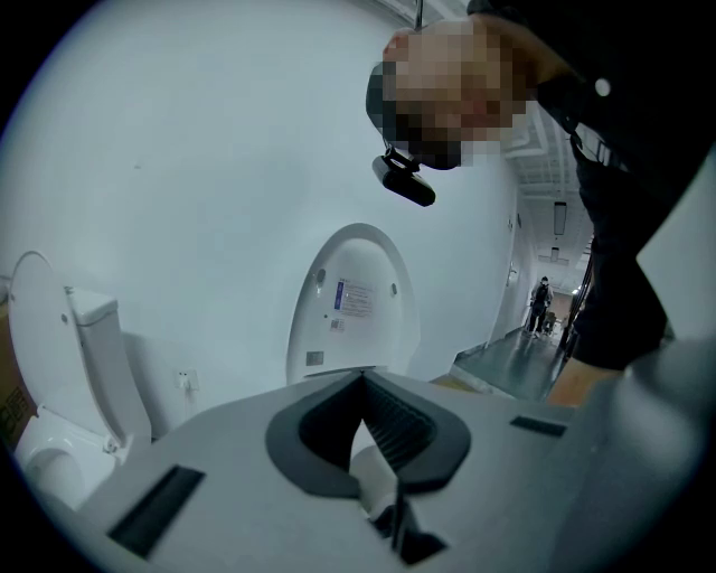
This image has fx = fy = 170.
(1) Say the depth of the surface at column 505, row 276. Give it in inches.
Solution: 57.9
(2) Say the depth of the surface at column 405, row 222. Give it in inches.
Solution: 23.6
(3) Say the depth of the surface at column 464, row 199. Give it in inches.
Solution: 31.7
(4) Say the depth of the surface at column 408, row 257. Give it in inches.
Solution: 25.2
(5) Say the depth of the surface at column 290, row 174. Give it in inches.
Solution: 14.8
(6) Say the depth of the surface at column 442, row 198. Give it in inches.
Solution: 27.3
